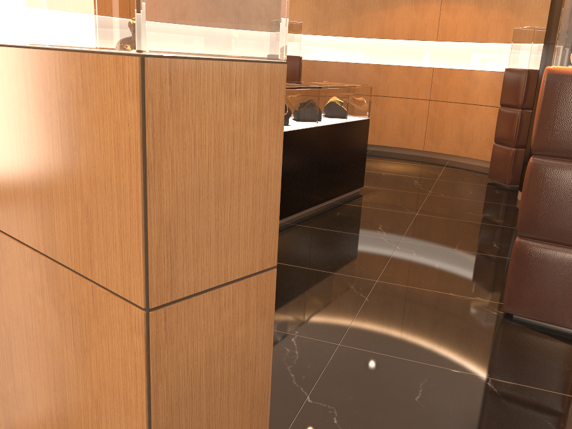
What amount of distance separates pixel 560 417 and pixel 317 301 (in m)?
1.52

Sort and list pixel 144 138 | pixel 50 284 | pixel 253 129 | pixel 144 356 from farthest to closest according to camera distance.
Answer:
pixel 50 284
pixel 253 129
pixel 144 356
pixel 144 138

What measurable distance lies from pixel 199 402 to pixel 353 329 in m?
1.91

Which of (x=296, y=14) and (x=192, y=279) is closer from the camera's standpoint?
(x=192, y=279)

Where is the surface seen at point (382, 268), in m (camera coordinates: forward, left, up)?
(4.12, -0.71, -0.40)

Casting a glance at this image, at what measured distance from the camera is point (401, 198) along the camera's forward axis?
6.34m

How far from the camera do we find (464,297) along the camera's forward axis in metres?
3.68

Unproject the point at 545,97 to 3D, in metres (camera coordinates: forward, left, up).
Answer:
(3.03, -1.42, 0.64)

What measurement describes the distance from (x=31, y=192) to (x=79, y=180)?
0.26m

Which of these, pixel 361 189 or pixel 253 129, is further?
pixel 361 189

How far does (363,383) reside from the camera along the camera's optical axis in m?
2.63

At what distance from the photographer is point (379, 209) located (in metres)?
5.82

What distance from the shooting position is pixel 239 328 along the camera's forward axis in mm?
1402

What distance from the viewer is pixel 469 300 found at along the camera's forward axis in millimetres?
3639

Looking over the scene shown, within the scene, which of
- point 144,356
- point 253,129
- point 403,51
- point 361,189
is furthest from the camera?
point 403,51

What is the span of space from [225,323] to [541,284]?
98.2 inches

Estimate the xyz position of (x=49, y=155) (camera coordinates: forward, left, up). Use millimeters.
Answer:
(1340, 562, 141)

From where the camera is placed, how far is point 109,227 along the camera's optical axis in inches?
47.7

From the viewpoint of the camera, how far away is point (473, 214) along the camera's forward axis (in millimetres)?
5821

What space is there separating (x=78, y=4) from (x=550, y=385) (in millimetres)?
2625

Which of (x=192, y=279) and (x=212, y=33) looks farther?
(x=192, y=279)

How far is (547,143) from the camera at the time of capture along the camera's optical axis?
3.07m

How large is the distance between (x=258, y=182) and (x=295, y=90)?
3.67 m
